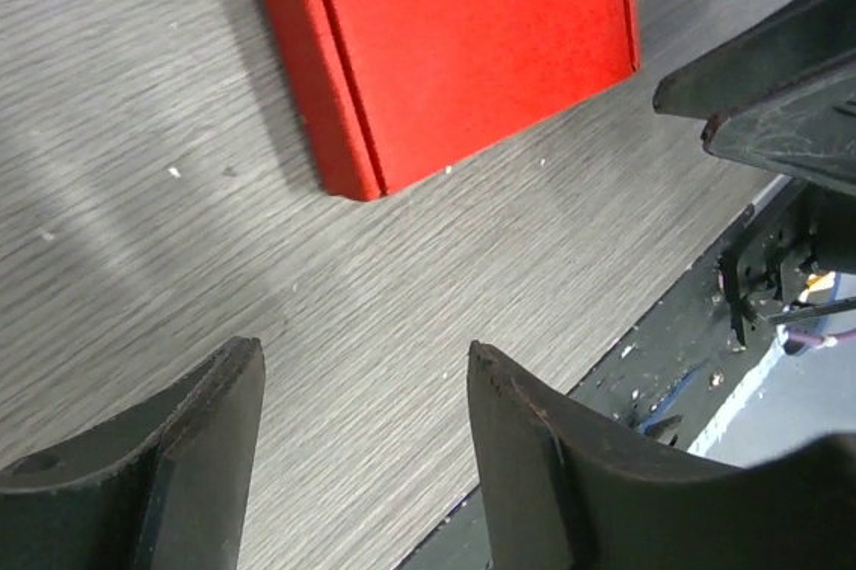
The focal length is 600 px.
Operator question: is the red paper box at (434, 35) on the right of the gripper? Yes.
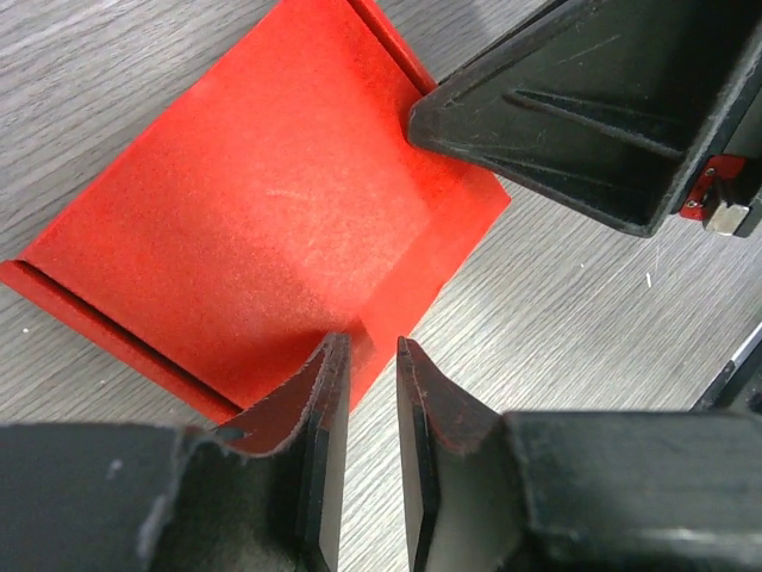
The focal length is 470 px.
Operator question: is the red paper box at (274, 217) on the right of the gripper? No.
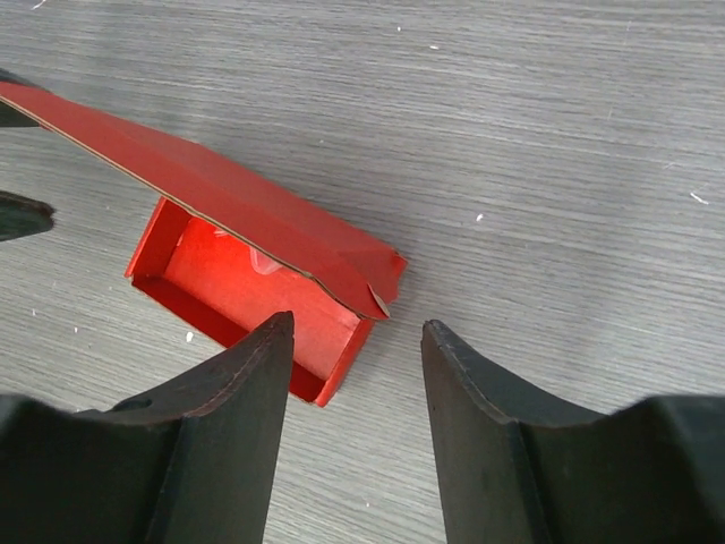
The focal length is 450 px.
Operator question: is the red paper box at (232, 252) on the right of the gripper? No.
